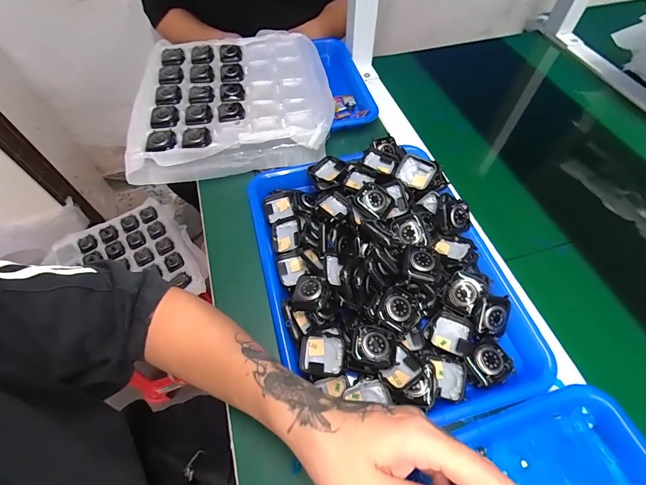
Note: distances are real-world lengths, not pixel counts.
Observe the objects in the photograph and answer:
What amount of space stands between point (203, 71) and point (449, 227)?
1.534 ft

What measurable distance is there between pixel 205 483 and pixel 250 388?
23.5 centimetres

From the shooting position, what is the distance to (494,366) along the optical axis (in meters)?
0.31

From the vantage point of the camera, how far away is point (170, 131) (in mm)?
461

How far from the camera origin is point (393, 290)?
0.33m

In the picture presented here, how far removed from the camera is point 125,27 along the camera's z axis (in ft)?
3.06

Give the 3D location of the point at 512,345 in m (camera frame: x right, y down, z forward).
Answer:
(0.190, 0.103, 0.329)

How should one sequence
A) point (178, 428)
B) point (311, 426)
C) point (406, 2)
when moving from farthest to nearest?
1. point (406, 2)
2. point (178, 428)
3. point (311, 426)

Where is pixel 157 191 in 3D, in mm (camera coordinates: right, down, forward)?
(-691, -212, 1371)

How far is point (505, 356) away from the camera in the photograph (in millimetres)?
317

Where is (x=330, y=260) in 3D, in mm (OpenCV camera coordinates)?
(7, 18, 337)

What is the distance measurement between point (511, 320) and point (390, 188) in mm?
188

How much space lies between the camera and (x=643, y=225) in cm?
61.2

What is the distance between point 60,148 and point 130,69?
338 millimetres

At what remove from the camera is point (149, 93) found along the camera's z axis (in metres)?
0.50

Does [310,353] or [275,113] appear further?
[275,113]

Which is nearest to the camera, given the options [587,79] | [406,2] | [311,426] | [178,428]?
[311,426]

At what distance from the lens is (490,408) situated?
0.951 ft

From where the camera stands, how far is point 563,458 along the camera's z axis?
0.29 m

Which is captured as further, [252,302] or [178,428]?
[252,302]

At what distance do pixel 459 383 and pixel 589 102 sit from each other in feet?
2.34

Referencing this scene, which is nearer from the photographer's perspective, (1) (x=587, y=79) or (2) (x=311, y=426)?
(2) (x=311, y=426)

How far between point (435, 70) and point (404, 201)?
47.0 cm
